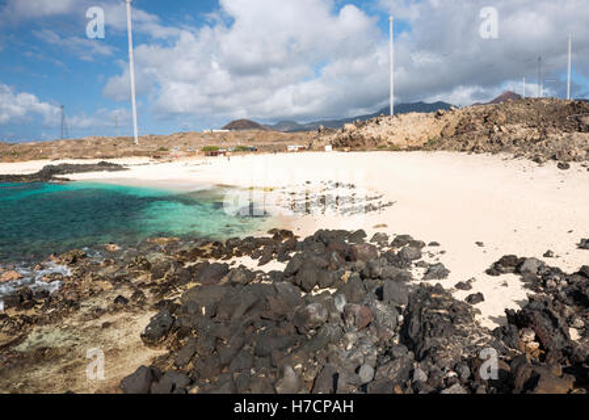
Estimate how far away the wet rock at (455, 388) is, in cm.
481.6
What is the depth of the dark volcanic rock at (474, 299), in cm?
730.9
